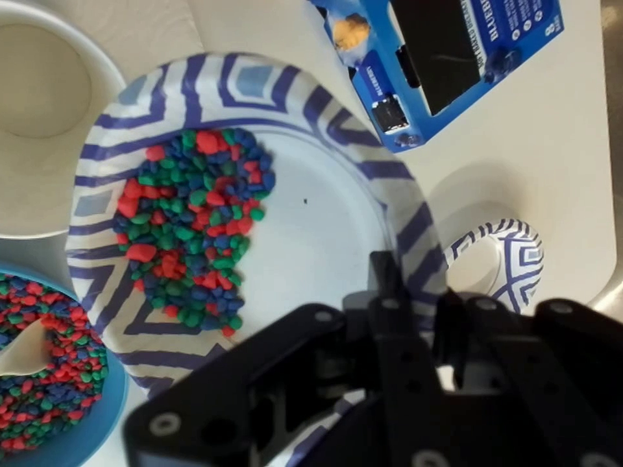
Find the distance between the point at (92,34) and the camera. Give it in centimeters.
26.6 centimeters
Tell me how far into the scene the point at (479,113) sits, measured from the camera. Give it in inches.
16.3 inches
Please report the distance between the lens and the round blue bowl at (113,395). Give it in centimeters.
31.0 centimeters
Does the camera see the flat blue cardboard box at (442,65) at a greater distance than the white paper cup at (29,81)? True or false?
true
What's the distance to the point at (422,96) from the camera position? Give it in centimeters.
33.5 centimeters
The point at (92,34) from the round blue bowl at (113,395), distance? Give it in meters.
0.223 meters
